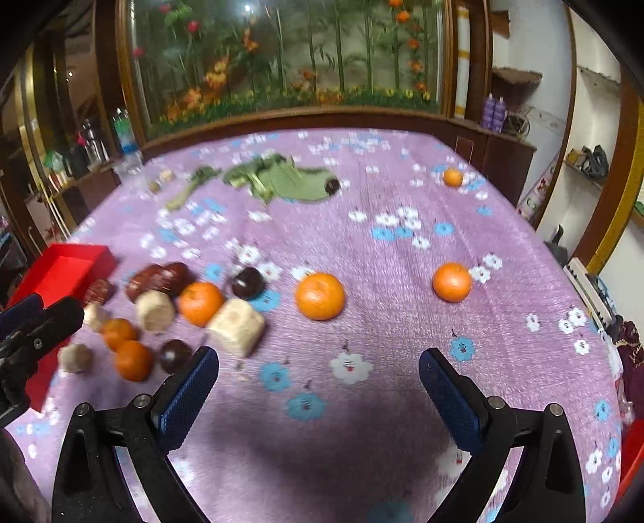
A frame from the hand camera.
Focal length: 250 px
Q: How wide is the orange at (x=320, y=293), for grasping purposes? I need it in centimetres. Leave out the unit.
A: 3.6
Q: Depth to the orange at (x=320, y=293), please. I need it in centimetres. Leave out the unit.
A: 17.2
